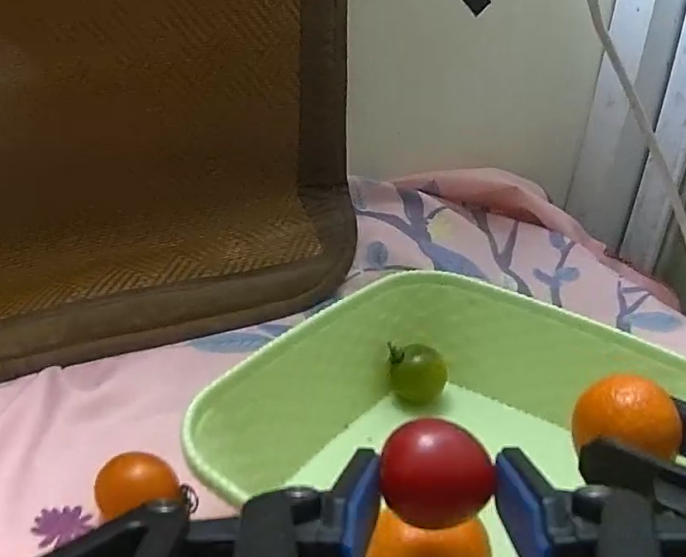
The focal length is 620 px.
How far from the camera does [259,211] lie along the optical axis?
0.392 m

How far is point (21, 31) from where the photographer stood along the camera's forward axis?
0.913 feet

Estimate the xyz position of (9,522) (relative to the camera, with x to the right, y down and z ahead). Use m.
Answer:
(-0.131, 0.088, 0.197)

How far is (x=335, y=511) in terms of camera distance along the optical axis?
0.345ft

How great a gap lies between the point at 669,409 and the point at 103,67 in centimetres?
31.5

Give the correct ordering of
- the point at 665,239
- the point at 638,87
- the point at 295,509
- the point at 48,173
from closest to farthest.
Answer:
1. the point at 295,509
2. the point at 48,173
3. the point at 638,87
4. the point at 665,239

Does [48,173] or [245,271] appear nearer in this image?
[48,173]

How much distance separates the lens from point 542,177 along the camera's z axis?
536 mm

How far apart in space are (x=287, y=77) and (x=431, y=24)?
0.406 ft

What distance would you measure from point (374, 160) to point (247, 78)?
0.127 metres

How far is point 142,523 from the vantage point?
0.290 ft

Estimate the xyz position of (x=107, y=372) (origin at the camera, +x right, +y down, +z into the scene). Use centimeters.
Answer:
(-11.6, 4.3, 28.4)

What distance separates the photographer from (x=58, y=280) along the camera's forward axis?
0.329 m

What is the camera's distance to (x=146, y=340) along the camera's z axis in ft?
1.042

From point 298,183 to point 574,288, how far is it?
0.205m

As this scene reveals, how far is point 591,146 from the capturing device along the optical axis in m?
0.532

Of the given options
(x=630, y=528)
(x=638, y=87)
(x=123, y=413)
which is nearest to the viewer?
(x=630, y=528)

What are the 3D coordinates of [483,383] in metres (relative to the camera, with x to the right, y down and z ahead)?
(0.066, 0.050, 0.286)

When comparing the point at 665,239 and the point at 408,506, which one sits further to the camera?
the point at 665,239

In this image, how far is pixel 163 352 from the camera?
0.308 meters

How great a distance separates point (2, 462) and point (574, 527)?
226 millimetres

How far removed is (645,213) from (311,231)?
33.5cm

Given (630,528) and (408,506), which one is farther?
(408,506)
